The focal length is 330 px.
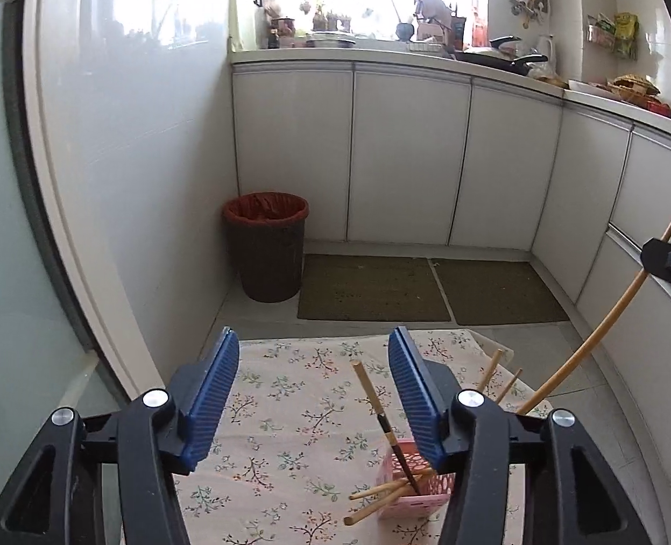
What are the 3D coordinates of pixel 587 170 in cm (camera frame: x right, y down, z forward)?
(87.1, -33.0, 85.4)

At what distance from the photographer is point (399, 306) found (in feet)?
3.568

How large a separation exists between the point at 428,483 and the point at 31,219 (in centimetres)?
48.3

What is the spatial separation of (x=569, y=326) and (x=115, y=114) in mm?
1435

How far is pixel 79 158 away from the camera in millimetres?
230

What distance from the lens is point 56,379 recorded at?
0.739 ft

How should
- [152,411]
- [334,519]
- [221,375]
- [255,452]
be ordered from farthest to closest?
[255,452] → [334,519] → [221,375] → [152,411]

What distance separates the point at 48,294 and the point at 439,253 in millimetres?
1299

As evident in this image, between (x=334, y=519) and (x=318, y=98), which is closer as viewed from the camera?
(x=334, y=519)

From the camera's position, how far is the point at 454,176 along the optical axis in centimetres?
111.3

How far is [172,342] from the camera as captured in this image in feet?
2.321

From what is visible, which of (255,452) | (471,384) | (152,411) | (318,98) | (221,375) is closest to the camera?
(152,411)

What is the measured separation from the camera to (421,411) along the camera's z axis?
0.082 meters

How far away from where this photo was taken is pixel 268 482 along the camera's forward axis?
363 millimetres

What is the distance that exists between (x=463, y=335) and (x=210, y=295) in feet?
2.340

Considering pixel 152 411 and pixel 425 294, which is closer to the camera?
pixel 152 411

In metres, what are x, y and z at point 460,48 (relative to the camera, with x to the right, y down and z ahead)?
(0.624, -1.059, 1.243)

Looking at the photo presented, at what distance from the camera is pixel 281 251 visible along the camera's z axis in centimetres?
98.6

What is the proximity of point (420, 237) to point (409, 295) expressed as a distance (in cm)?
25.8

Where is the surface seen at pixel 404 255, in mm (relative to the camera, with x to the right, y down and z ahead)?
(280, -66, 1329)

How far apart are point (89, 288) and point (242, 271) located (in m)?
0.776

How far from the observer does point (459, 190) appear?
114.1 centimetres
